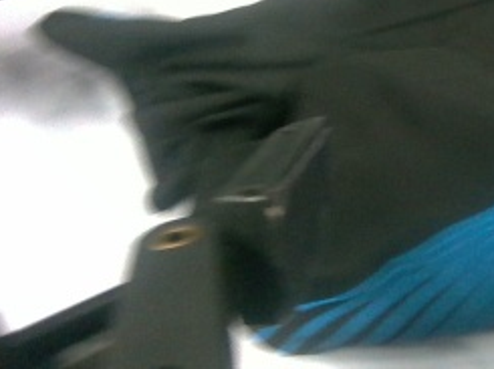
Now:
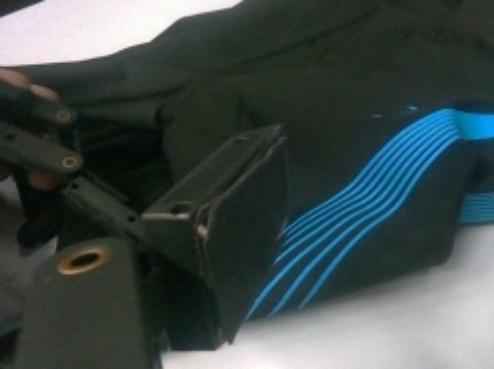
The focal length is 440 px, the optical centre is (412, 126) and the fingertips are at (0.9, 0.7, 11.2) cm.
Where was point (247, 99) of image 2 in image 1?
[379, 80]
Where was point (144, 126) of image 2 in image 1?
[268, 98]
